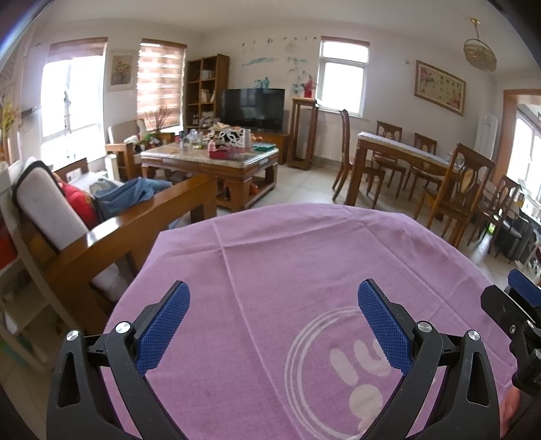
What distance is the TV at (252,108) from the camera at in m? 3.08 meters.
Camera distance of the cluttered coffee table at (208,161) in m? 1.61 meters.
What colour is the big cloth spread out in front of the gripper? Light purple
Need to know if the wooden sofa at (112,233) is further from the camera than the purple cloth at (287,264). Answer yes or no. Yes.
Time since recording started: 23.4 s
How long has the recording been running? The recording has been running for 23.4 seconds.
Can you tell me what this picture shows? It shows a living and dining room with wooden furniture, seen past black and blue gripper parts over a cloth-covered surface.
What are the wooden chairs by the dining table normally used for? Sitting on
